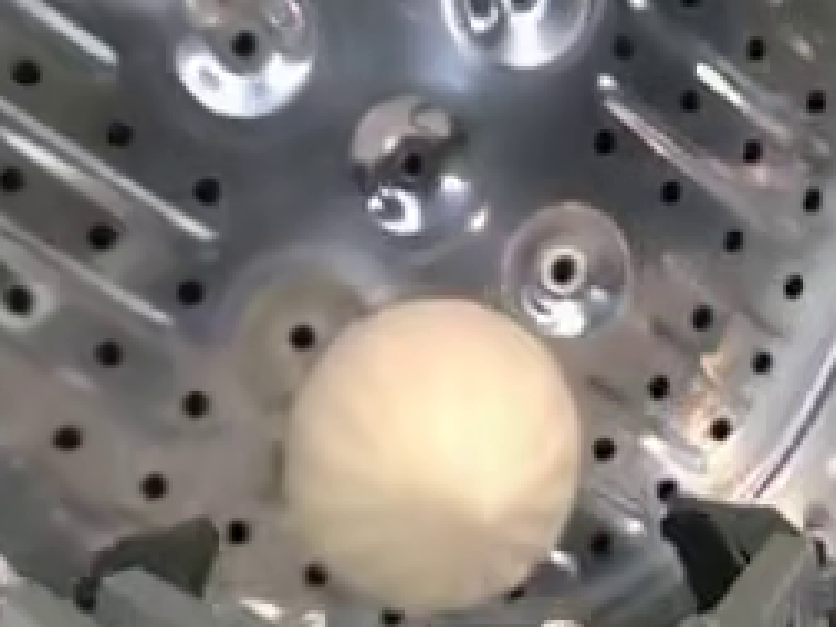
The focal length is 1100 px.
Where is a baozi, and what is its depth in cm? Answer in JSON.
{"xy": [432, 452], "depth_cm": 23.6}
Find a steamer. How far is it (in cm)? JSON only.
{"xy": [807, 51], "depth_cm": 30.0}
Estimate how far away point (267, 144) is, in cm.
26.6
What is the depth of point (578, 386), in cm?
29.7
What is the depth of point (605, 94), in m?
0.287
